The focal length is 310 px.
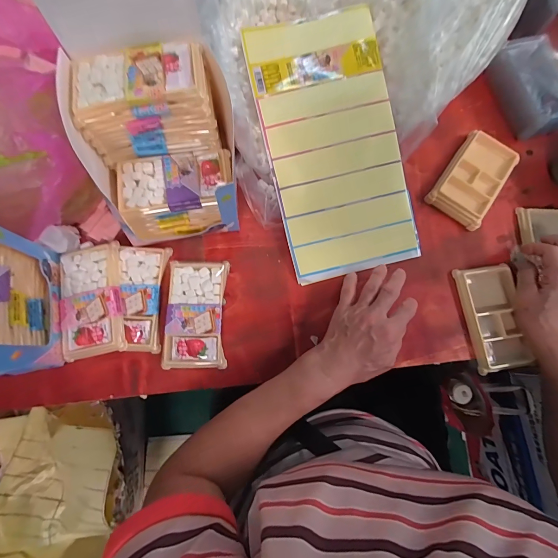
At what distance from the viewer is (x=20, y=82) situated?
0.360 metres

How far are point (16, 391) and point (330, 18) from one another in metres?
0.607

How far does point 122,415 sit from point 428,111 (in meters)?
0.874

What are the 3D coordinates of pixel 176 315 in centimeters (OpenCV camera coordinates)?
(-12.9, 4.6, 39.2)

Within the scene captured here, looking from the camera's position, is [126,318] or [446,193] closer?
[126,318]

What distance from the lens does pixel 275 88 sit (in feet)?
1.349

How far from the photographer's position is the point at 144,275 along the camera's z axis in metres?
0.407

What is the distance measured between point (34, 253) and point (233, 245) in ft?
0.767

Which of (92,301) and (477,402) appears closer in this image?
(92,301)

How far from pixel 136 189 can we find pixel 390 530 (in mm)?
403

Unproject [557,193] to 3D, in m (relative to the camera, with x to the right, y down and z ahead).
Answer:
(0.417, -0.127, 0.467)

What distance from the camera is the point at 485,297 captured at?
0.442 metres

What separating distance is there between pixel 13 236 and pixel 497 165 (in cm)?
62.9

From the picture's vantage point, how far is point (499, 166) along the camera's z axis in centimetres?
45.4

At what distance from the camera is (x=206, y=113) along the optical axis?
0.333 meters

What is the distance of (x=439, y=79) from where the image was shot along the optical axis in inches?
15.68

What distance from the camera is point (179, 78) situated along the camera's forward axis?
314mm

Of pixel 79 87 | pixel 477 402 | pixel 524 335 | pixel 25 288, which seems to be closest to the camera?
pixel 79 87

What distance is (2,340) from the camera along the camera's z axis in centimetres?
31.3

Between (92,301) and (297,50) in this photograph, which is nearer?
(92,301)

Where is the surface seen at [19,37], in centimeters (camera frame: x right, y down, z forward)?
(-30.5, -28.4, 36.7)

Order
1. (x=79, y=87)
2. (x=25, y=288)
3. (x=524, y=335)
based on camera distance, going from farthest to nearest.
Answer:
1. (x=524, y=335)
2. (x=25, y=288)
3. (x=79, y=87)
